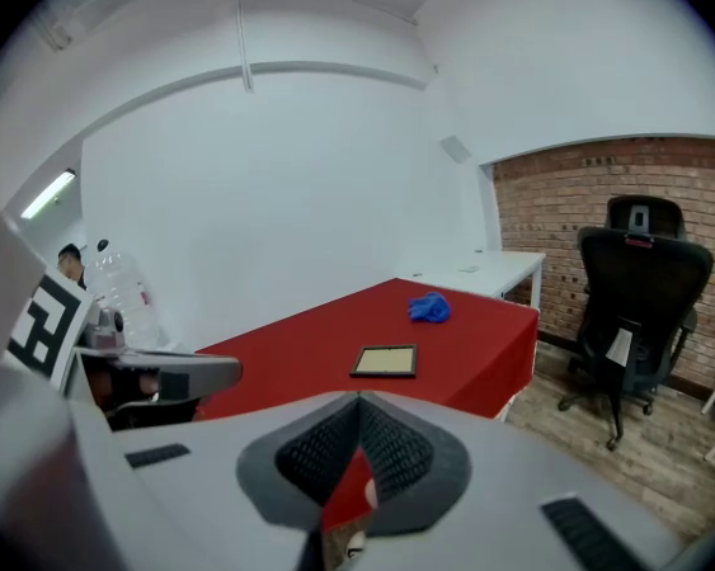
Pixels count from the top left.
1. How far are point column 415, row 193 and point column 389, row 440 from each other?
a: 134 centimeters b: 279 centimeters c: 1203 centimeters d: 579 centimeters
a
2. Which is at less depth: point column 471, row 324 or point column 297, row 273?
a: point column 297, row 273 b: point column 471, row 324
b
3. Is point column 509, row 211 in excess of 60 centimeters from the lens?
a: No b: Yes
b
